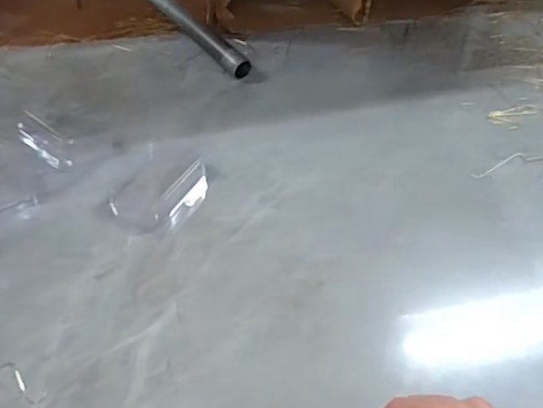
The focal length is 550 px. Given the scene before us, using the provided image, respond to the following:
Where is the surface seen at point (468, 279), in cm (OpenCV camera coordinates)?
(15.4, 5.8, 42.9)

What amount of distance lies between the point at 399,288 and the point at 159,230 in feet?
0.657

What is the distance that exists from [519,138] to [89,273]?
1.380ft

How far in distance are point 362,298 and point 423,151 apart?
0.571 ft

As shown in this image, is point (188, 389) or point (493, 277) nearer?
point (188, 389)

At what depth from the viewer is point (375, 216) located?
0.469 m

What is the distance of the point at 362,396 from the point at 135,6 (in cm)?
62.2

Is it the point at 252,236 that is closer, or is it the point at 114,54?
the point at 252,236

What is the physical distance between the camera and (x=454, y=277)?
1.410 ft

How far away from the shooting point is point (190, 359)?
1.264ft

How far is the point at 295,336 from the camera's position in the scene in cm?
39.6

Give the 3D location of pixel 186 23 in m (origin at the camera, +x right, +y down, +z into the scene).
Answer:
(-0.102, -0.216, 0.653)

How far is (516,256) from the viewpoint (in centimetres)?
44.0

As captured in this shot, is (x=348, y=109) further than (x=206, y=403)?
Yes

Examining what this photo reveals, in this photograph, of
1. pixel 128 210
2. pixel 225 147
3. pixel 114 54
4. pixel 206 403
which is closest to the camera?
pixel 206 403

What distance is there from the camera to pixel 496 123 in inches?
22.02

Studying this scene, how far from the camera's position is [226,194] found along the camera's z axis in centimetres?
49.2

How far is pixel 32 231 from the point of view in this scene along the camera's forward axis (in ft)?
1.535

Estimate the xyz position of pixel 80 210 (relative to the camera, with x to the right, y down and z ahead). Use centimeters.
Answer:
(-16.2, 0.5, 48.0)

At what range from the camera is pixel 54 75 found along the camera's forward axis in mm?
617

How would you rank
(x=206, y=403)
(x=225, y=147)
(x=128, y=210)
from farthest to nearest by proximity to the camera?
(x=225, y=147), (x=128, y=210), (x=206, y=403)

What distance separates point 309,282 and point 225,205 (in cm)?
10.7

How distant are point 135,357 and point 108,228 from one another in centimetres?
12.4
